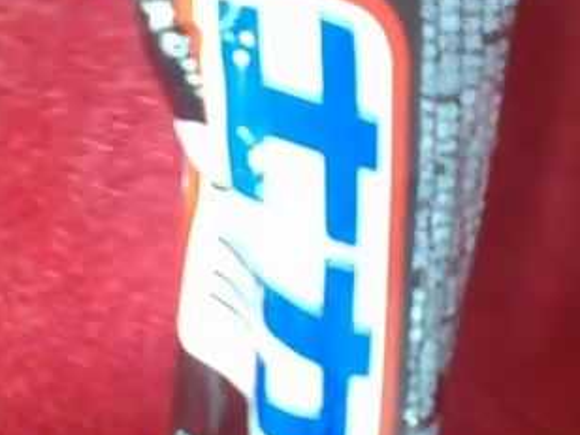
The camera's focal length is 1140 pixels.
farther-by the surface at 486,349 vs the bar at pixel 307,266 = 8.5 cm
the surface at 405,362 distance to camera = 8.8 cm
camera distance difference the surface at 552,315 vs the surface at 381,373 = 8.1 cm
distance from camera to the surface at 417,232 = 8.6 cm
